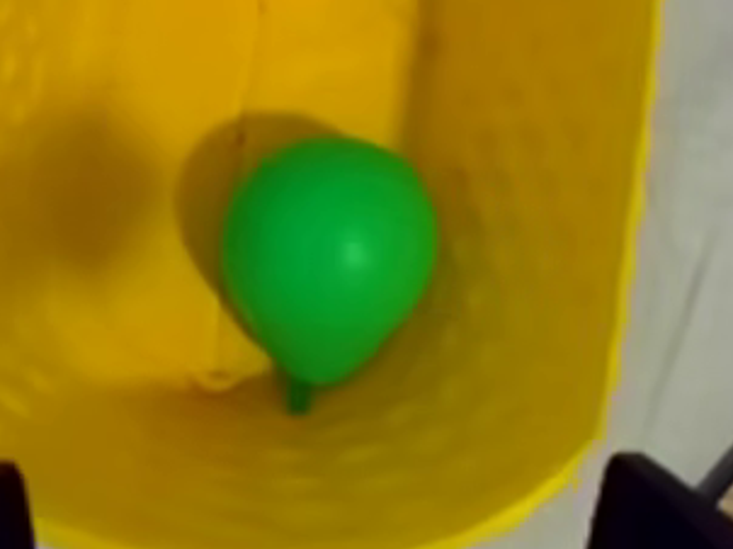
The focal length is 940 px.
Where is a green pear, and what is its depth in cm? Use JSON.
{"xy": [328, 253], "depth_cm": 26.7}
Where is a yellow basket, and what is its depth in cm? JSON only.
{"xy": [214, 538], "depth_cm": 23.1}
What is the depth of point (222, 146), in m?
0.320
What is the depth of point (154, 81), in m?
0.313
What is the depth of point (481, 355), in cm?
28.3
